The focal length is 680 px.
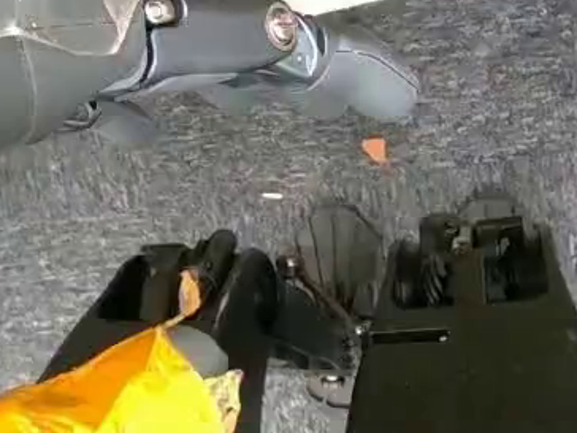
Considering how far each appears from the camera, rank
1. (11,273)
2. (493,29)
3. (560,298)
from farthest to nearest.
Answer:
1. (11,273)
2. (493,29)
3. (560,298)

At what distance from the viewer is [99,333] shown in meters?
0.367

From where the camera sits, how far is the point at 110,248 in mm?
910

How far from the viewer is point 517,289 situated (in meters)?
0.336

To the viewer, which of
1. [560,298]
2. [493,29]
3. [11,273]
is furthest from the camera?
[11,273]

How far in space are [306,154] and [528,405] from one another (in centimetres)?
58.1

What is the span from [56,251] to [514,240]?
723mm

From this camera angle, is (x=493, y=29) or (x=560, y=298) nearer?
(x=560, y=298)

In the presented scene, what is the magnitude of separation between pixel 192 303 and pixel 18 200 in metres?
0.665

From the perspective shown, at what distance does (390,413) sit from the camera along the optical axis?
0.886 ft

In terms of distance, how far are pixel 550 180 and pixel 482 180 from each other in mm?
69

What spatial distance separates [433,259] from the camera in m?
0.357

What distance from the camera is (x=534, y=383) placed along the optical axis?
0.265m

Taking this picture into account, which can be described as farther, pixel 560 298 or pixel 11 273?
pixel 11 273

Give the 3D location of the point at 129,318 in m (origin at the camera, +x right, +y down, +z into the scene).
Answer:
(-0.093, 0.059, 0.387)

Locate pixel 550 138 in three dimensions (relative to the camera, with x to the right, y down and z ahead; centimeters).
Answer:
(27.5, -8.0, 73.8)

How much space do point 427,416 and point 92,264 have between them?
2.403 ft

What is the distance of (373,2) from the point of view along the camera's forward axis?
774 millimetres

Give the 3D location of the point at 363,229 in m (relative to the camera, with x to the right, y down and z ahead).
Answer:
(0.087, 0.016, 0.806)

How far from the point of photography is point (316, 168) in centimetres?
81.4

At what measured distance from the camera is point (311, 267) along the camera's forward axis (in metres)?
0.827

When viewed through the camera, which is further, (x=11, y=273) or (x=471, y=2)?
(x=11, y=273)

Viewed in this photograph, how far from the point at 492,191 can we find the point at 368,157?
141 millimetres
